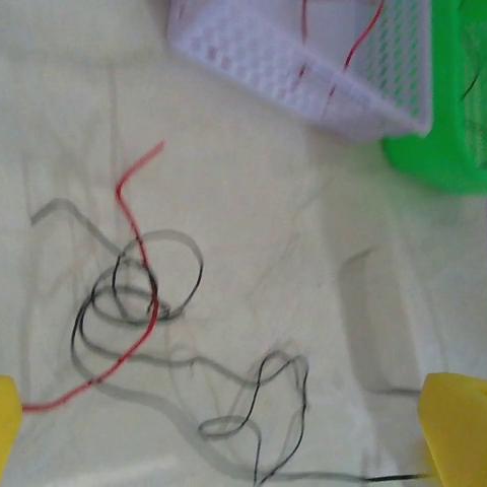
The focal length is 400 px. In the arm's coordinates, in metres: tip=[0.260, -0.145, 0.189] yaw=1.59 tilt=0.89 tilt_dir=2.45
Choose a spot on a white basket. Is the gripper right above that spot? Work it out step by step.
White basket: pixel (249, 40)
Going straight down, the gripper lands at: (28, 348)
Error right in the picture ≈ 0.108 m
Error up in the picture ≈ 0.202 m
Picture right, in the arm's axes = (cos(yaw), sin(yaw)) = (cos(1.59), sin(1.59)) = (-0.019, 1.000)
Picture up, in the arm's axes = (-sin(yaw), cos(yaw)) = (-1.000, -0.019)
Move = error right · picture right + error up · picture up = 0.108 · (-0.019, 1.000) + 0.202 · (-1.000, -0.019) = (-0.204, 0.104) m
Target = tip + move = (0.260, -0.145) + (-0.204, 0.104) = (0.056, -0.041) m
Distance to move = √((-0.204)² + 0.104²) = 0.229 m
Lined up (within 0.02 m)? 0.229 ≥ 0.02, so no
